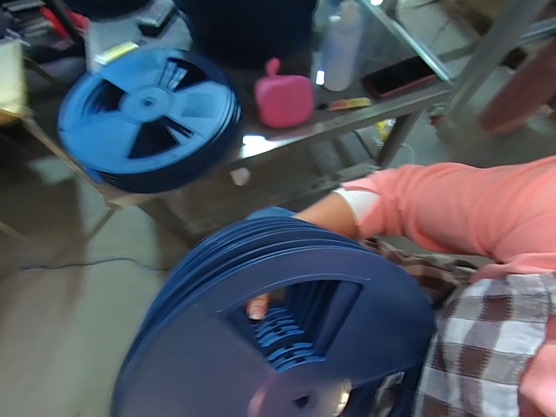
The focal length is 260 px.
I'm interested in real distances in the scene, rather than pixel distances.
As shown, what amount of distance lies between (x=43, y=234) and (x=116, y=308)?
1.312 ft

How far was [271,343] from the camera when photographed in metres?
0.270

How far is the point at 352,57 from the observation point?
64.3cm

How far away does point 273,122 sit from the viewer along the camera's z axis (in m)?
0.564

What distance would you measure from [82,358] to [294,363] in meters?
0.929

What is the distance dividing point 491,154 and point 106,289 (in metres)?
1.868

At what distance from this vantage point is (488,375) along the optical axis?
19.0cm

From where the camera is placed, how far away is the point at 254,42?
1.962 feet

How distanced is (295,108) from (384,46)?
37.4cm

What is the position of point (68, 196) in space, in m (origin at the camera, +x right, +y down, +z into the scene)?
(-0.856, -0.047, 1.060)

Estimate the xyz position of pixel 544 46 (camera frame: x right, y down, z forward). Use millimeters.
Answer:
(1021, -623, 998)

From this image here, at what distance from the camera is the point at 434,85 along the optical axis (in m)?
0.642

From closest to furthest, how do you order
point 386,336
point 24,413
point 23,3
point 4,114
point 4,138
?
1. point 386,336
2. point 4,114
3. point 24,413
4. point 4,138
5. point 23,3

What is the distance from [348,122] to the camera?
59.5 centimetres

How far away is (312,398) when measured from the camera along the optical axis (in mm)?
264

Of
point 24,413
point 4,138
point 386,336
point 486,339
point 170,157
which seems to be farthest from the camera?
point 4,138

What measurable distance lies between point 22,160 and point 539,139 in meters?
2.404

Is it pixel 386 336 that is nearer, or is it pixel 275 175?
pixel 386 336

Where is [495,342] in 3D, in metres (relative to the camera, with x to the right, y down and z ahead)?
(0.170, 0.104, 0.203)

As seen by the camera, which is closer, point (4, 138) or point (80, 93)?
point (80, 93)

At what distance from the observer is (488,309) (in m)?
0.229

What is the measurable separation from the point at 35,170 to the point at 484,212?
4.944ft
